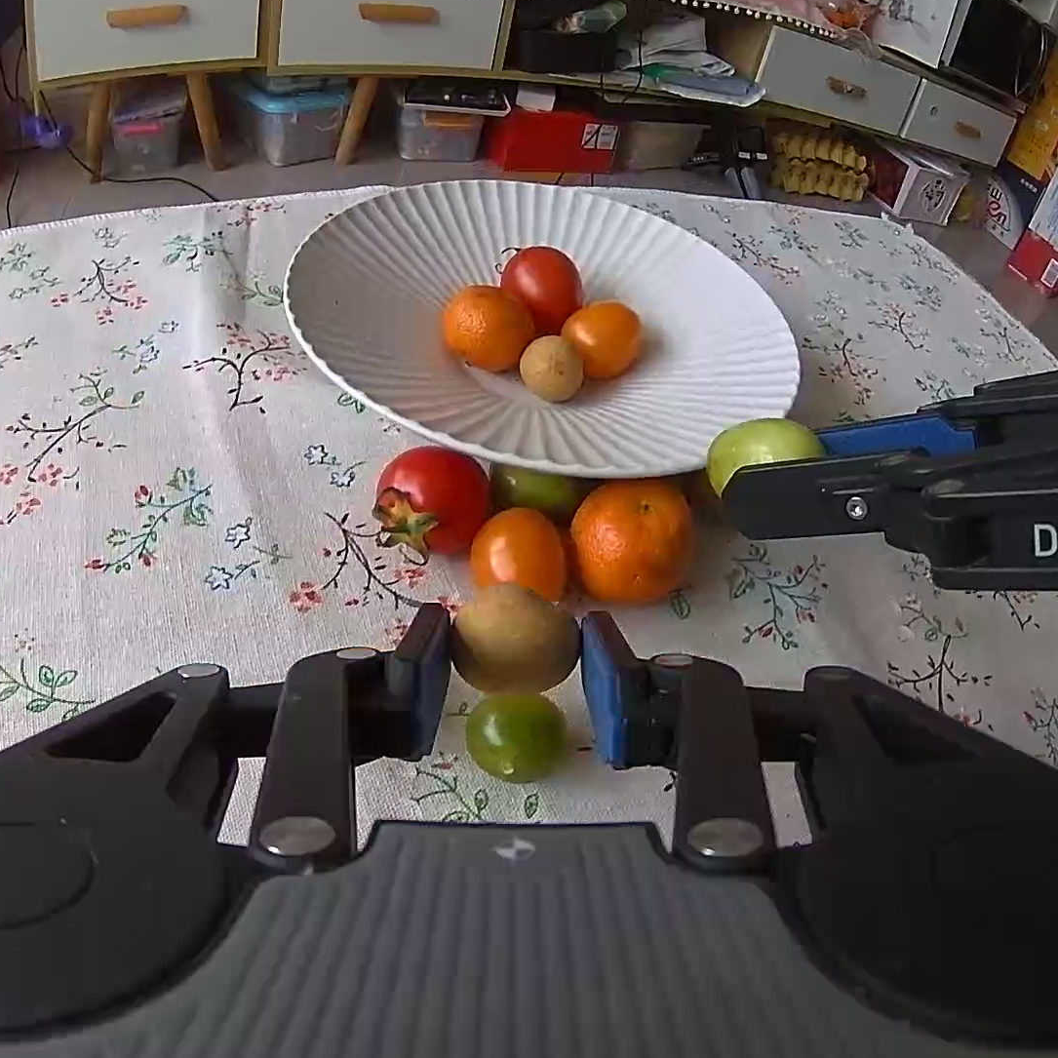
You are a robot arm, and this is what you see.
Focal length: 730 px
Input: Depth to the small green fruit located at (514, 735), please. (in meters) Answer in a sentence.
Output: In camera coordinates, the small green fruit located at (514, 735) has a depth of 0.18 m.
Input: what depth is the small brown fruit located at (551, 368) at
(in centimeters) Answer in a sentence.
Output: Looking through the camera, the small brown fruit located at (551, 368) is about 28 cm away.
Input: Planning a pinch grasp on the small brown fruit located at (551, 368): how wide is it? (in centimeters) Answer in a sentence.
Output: The physical width of the small brown fruit located at (551, 368) comes out to 3 cm.
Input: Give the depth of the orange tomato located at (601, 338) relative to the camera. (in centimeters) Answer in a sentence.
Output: From where the picture was taken, the orange tomato located at (601, 338) is about 29 cm away.
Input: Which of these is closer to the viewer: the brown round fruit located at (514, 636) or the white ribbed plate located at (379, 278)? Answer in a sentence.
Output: In the depth comparison of the brown round fruit located at (514, 636) and the white ribbed plate located at (379, 278), the closer one is the brown round fruit.
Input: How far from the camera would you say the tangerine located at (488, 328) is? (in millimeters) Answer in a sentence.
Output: The camera is separated from the tangerine located at (488, 328) by 278 mm.
